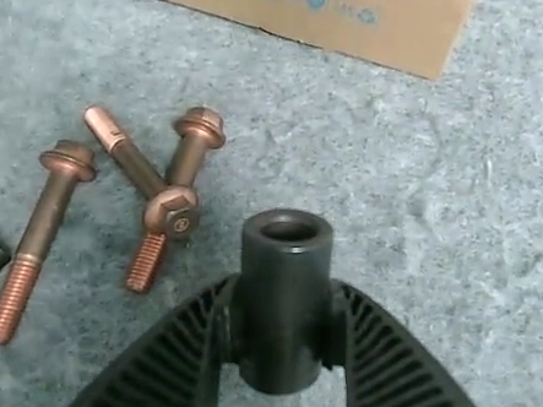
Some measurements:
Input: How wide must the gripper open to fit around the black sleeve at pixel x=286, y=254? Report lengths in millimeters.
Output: 22 mm
